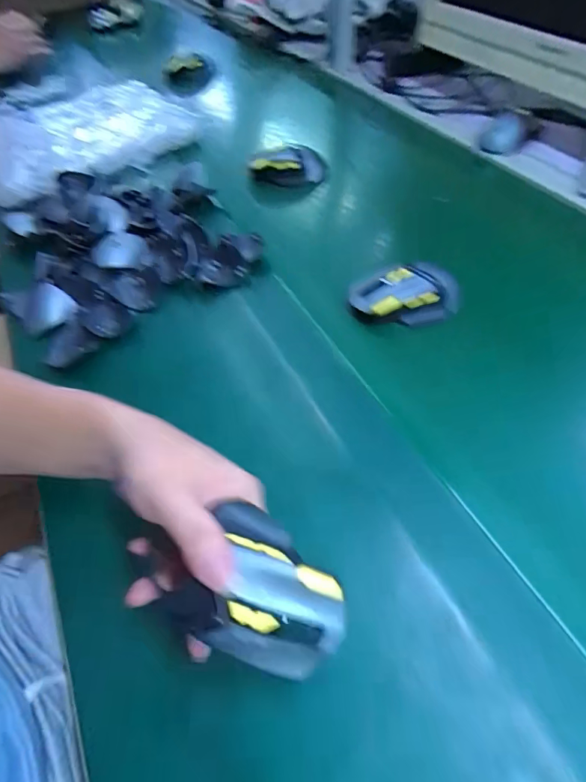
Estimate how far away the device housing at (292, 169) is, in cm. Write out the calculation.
Edges: (248, 166), (327, 166)
Actual size ≈ 11.9 cm
Size in pixels = 327 - 248 = 79 px
Focal length ≈ 430 px
Depth = focal length · actual size / size in pixels = 430 · 11.9 / 79 = 64.8 cm
